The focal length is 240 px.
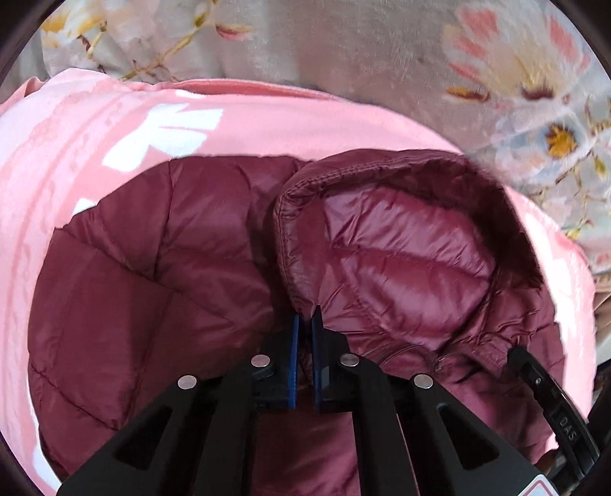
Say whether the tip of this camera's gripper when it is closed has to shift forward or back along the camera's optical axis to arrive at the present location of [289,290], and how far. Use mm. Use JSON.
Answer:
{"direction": "back", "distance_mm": 22}

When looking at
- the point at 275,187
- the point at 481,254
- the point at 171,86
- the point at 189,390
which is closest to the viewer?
the point at 189,390

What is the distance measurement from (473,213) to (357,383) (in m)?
0.183

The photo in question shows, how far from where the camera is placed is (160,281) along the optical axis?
0.348 ft

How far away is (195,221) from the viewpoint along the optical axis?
118 millimetres

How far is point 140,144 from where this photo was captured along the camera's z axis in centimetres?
14.7

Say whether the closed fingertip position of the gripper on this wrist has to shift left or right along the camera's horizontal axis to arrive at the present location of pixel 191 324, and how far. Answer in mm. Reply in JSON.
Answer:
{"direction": "left", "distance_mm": 56}

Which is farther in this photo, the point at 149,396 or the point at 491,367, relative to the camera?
the point at 491,367

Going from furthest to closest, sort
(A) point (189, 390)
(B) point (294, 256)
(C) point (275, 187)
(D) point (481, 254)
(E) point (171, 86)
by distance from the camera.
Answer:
1. (E) point (171, 86)
2. (D) point (481, 254)
3. (C) point (275, 187)
4. (B) point (294, 256)
5. (A) point (189, 390)

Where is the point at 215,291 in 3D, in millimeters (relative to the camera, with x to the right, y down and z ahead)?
(-45, 18, 111)

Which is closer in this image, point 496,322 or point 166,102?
point 496,322

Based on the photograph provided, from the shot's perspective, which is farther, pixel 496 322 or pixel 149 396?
pixel 496 322

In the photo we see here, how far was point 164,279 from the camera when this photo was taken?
0.349 feet

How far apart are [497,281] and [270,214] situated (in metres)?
0.194

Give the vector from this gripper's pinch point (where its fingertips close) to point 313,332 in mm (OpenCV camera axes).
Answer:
(3, -3, -36)

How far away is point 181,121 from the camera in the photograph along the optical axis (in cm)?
16.9

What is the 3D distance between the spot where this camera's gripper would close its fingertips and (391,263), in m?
0.064

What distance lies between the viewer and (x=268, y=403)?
63mm

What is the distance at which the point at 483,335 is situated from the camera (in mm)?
135

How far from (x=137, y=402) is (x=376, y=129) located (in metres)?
0.286

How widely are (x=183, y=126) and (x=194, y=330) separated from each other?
0.175 metres

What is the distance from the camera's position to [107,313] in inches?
3.51

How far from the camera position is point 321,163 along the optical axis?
11.8cm

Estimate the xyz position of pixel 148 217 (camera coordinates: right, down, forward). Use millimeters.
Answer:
(-91, -22, 112)

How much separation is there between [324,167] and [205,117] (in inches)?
5.79

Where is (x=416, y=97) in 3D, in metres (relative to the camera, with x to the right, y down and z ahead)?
(0.123, -0.177, 0.201)

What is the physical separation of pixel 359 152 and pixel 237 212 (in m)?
0.077
